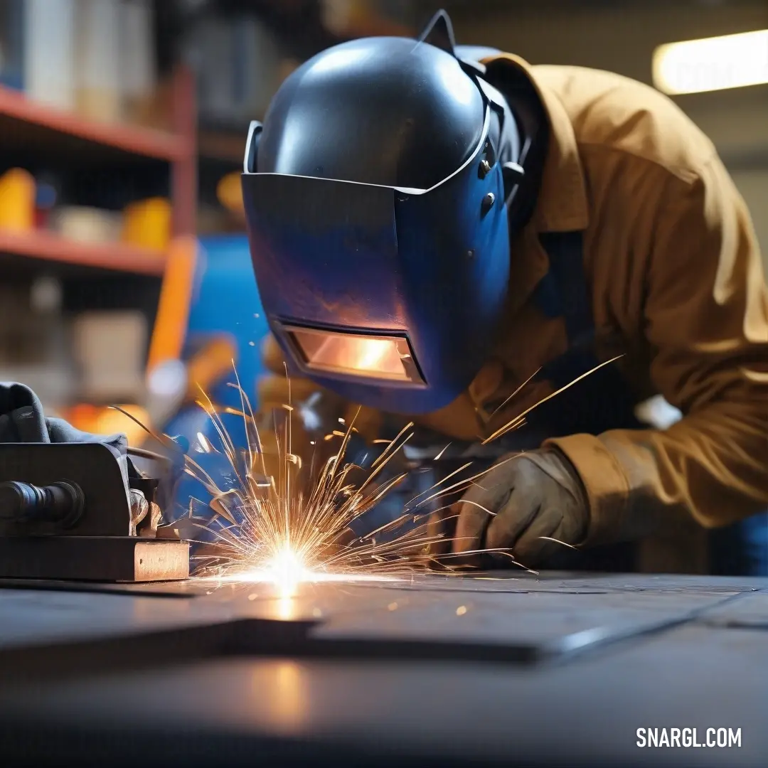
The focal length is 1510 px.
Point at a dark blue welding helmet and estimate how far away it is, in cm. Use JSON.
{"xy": [384, 217], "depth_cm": 125.2}
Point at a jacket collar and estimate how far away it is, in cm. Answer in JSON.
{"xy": [557, 161], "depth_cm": 148.3}
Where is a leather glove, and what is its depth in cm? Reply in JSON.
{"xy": [517, 510], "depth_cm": 139.0}
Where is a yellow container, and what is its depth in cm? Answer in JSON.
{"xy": [147, 223], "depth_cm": 271.0}
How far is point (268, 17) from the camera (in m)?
2.53
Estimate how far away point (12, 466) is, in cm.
123.8
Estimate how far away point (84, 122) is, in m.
2.47
